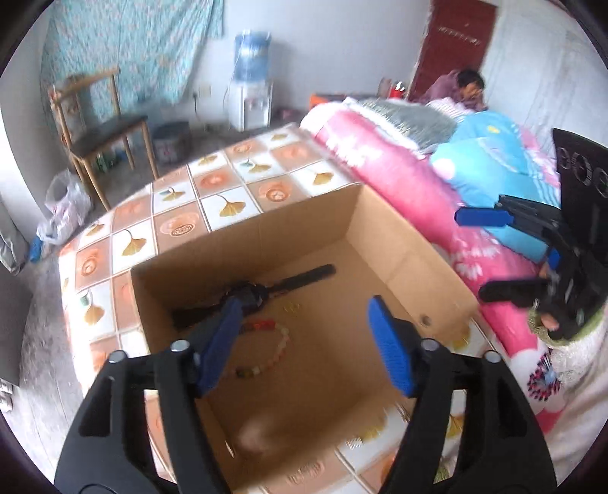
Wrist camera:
(1) What's the range from the camera to the spot at pixel x=192, y=295? [m] Return JSON.
Solution: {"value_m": 0.260}
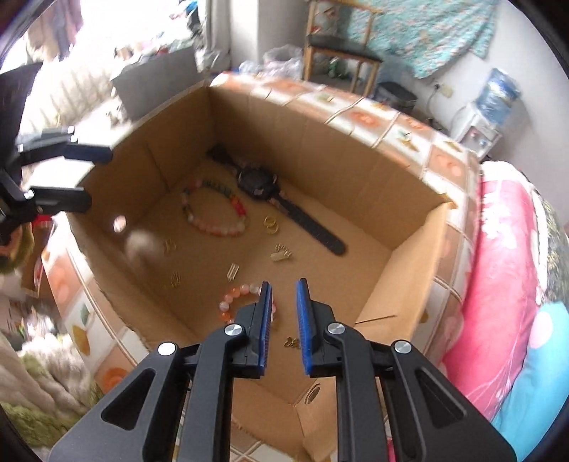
(2) What's the range from the camera to the spot at pixel x=422, y=111? [m] Return JSON.
Solution: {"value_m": 1.204}
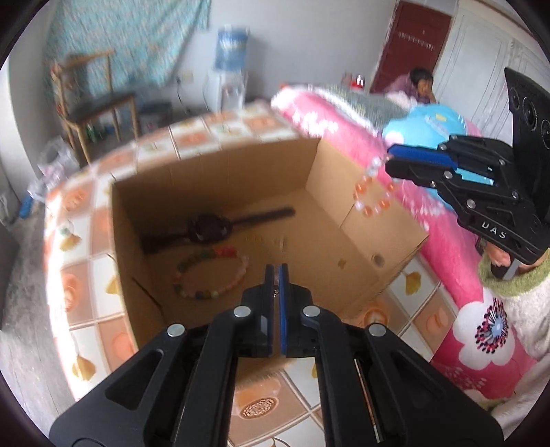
(3) What's the range from the camera to the spot at pixel x=443, y=186? [m] Return JSON.
Solution: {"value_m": 0.106}
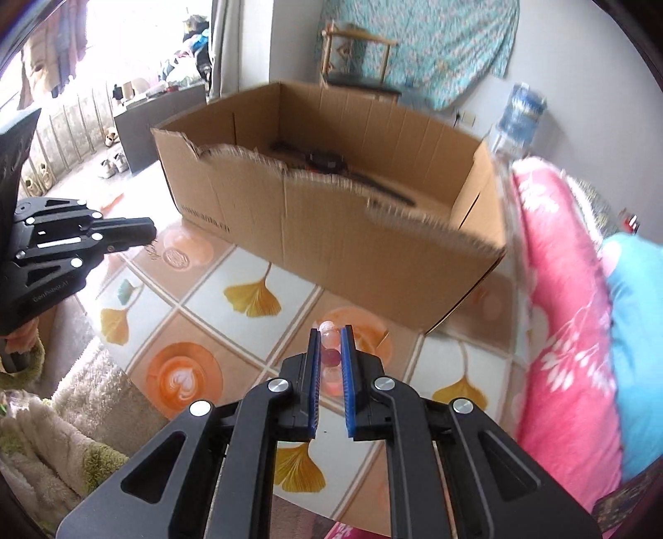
(4) What's the range from the camera to the spot at pixel x=424, y=291? [m] Return JSON.
Solution: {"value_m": 0.167}
